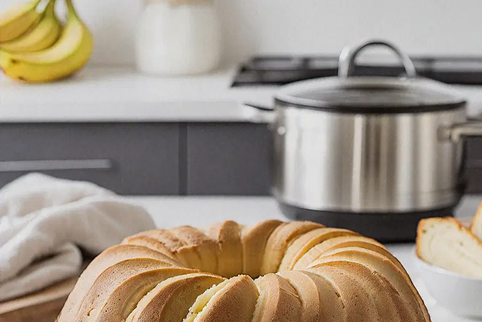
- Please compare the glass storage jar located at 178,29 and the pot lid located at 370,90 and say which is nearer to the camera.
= pot lid
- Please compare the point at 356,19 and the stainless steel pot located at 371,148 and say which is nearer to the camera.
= stainless steel pot located at 371,148
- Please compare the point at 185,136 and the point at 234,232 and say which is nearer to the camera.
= point at 234,232
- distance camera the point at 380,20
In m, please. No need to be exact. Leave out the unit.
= 2.3
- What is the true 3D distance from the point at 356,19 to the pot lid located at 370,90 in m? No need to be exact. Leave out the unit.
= 0.9
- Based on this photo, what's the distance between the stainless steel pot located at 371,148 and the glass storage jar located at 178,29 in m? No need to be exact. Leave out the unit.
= 0.9
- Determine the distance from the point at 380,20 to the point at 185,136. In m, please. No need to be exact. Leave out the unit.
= 0.6
